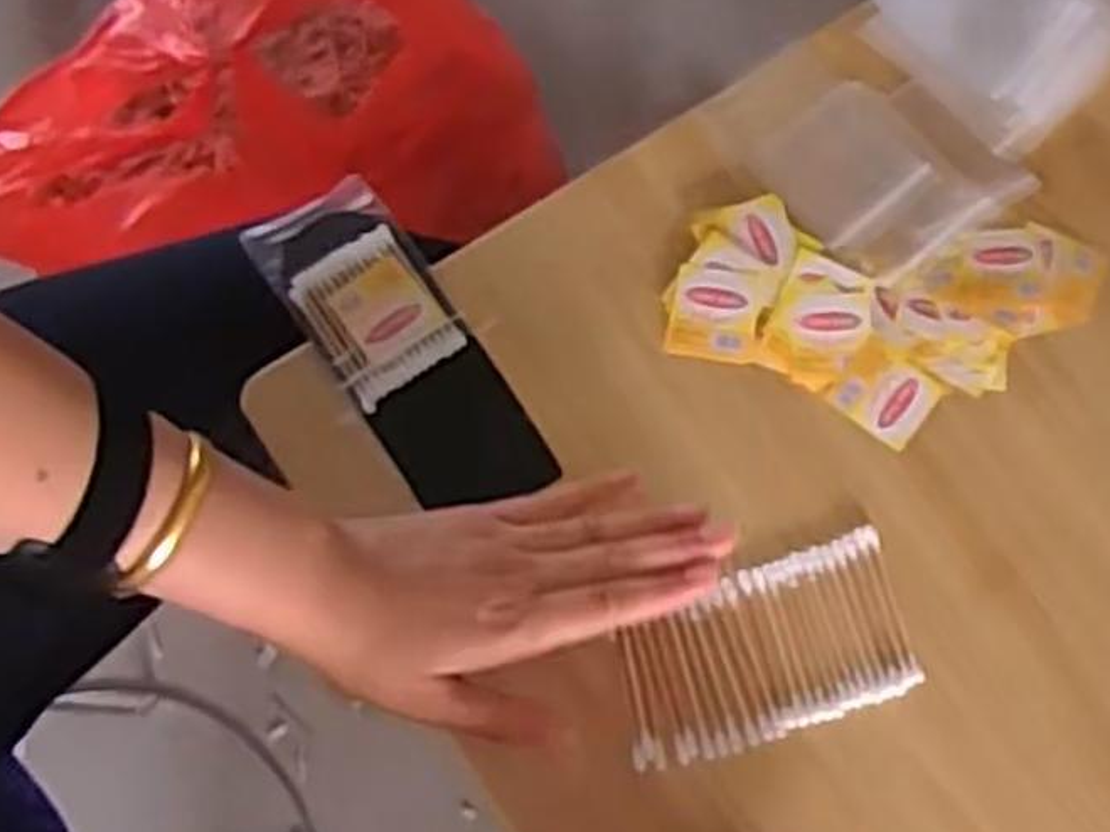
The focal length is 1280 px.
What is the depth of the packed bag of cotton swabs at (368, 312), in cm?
60.1
